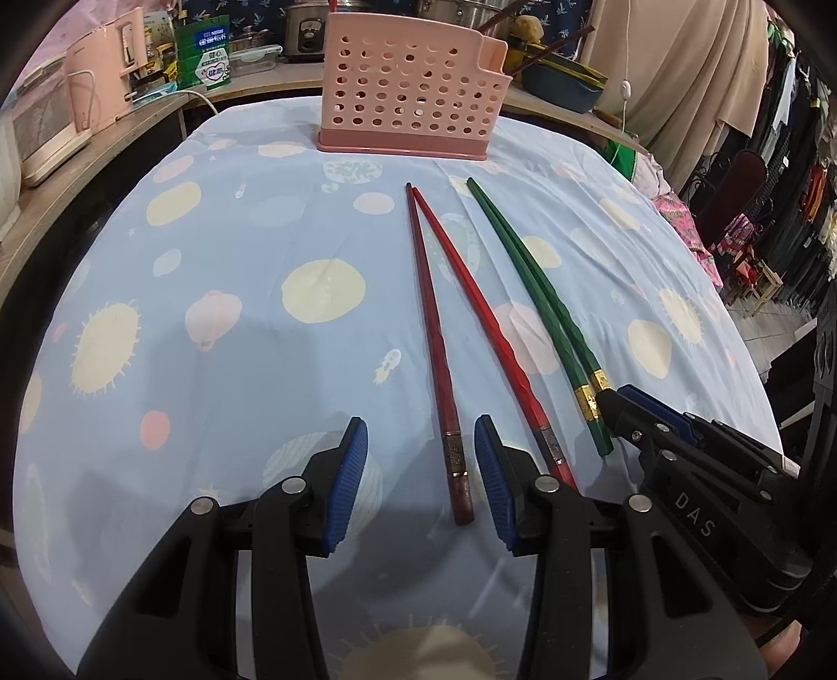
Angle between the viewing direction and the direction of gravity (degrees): 35°
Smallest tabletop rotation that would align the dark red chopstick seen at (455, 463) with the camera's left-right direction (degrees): 81°
